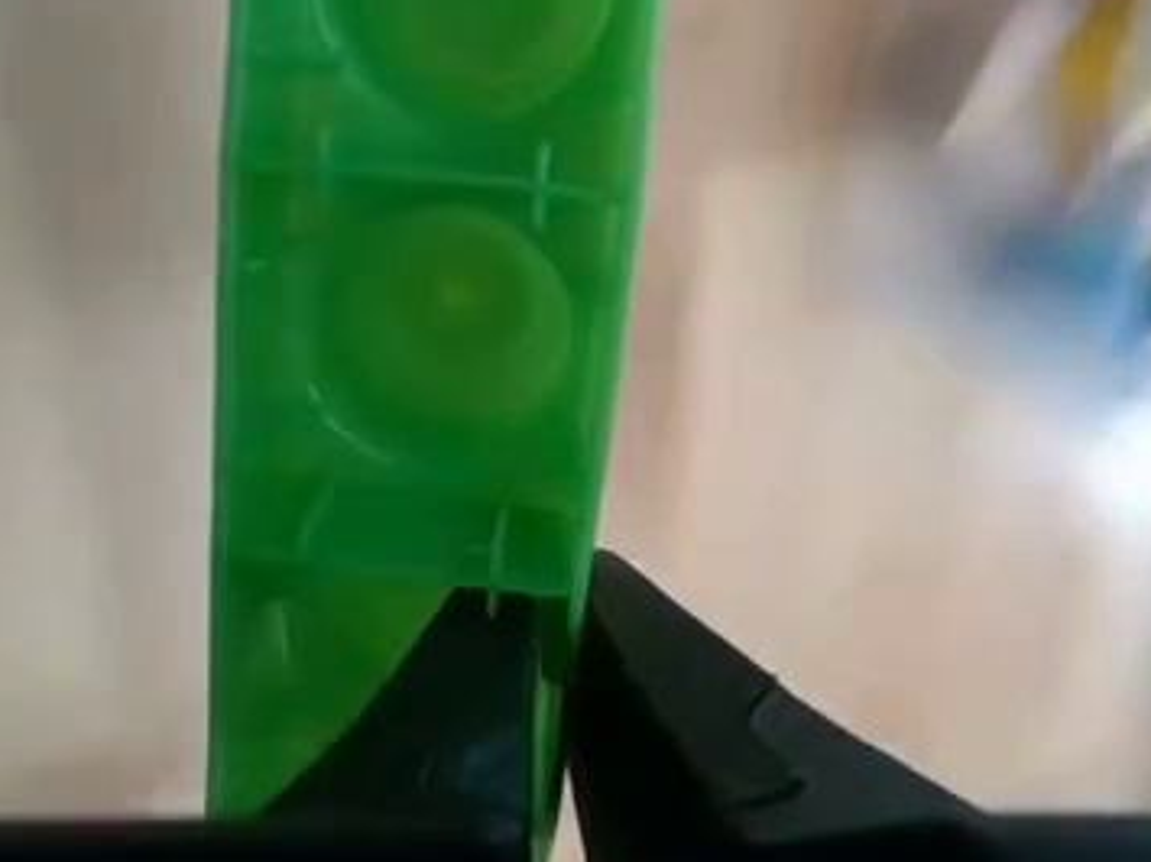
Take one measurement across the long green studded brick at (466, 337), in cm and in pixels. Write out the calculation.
Physical size ~ 3.4 cm
Endpoints: (218, 325), (619, 345)
Apparent size = sqrt((619 - 218)**2 + (345 - 325)**2) = 401 px
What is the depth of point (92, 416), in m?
0.206
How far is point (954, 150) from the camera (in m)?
0.253
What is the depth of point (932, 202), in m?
0.265
